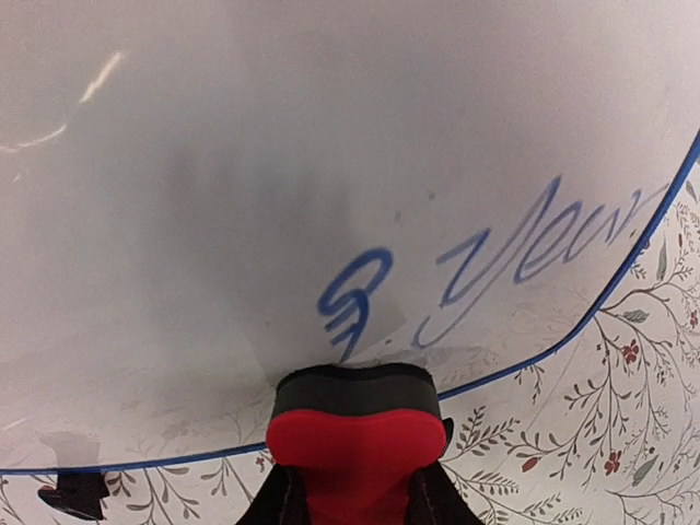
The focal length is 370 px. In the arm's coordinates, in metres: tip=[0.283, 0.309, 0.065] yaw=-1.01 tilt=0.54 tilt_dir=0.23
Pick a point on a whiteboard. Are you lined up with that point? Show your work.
Whiteboard: at (254, 191)
Where the gripper would land: (356, 451)
Offset right in the picture ≈ -0.022 m
Offset up in the picture ≈ 0.059 m
Picture right, in the arm's axes = (cos(yaw), sin(yaw)) = (cos(-1.01), sin(-1.01)) = (0.532, -0.847)
Picture up, in the arm's axes = (-sin(yaw), cos(yaw)) = (0.847, 0.532)
Move = offset right × picture right + offset up × picture up = -0.022 × (0.532, -0.847) + 0.059 × (0.847, 0.532) = (0.038, 0.050) m
Target = tip + move = (0.283, 0.309) + (0.038, 0.050) = (0.321, 0.359) m
Length of the move = √(0.038² + 0.050²) = 0.063 m
Lined up (within 0.02 m)? 0.063 ≥ 0.02, so no
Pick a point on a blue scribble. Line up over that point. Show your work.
Blue scribble: at (353, 301)
Where the gripper would land: (356, 451)
Offset right in the picture ≈ -0.005 m
Offset up in the picture ≈ 0.043 m
Picture right, in the arm's axes = (cos(yaw), sin(yaw)) = (cos(-1.01), sin(-1.01)) = (0.532, -0.847)
Picture up, in the arm's axes = (-sin(yaw), cos(yaw)) = (0.847, 0.532)
Move = offset right × picture right + offset up × picture up = -0.005 × (0.532, -0.847) + 0.043 × (0.847, 0.532) = (0.034, 0.027) m
Target = tip + move = (0.283, 0.309) + (0.034, 0.027) = (0.317, 0.336) m
Length of the move = √(0.034² + 0.027²) = 0.043 m
Lined up before moving (within 0.02 m)? 0.043 ≥ 0.02, so no
